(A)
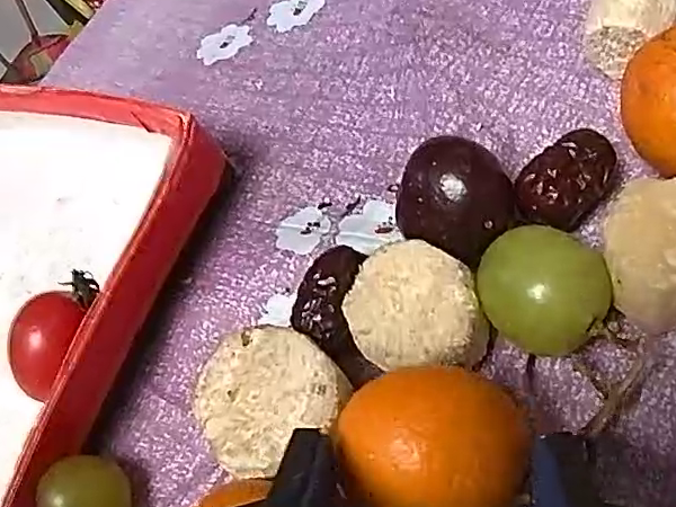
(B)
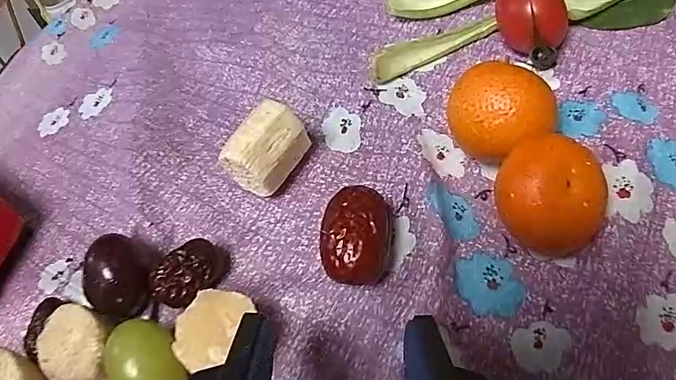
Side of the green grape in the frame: left.
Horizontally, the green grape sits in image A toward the right.
